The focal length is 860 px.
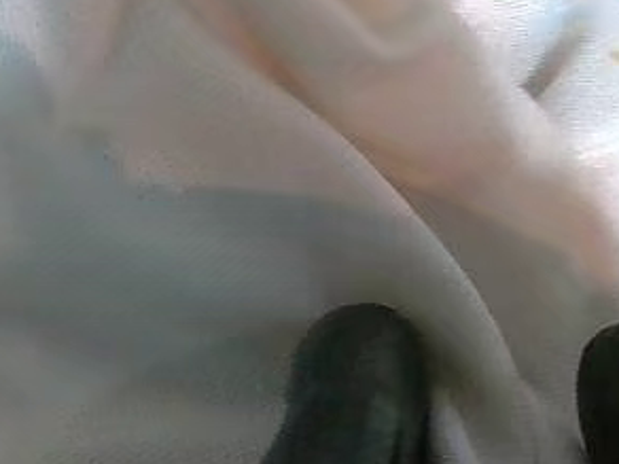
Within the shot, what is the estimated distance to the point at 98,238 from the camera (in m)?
0.104

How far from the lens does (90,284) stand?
0.346ft

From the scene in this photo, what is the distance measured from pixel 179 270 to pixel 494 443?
41mm

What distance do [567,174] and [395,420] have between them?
4.6 cm

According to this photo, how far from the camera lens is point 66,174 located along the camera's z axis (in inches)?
4.07

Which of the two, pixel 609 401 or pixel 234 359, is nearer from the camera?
pixel 609 401

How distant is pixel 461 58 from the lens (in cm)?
10.0

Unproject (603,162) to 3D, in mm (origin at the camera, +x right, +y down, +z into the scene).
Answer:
(39, -9, 111)

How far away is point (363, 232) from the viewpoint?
0.313 ft

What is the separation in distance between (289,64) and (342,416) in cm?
4.4

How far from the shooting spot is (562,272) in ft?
0.338

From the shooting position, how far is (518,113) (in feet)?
0.334

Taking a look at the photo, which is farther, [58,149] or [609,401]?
[58,149]

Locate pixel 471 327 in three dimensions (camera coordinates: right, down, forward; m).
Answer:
(0.018, 0.011, 0.094)

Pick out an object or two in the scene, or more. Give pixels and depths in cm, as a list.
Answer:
- white cloth [189, 113]: 9.9 cm

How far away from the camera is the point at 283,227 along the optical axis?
0.321ft
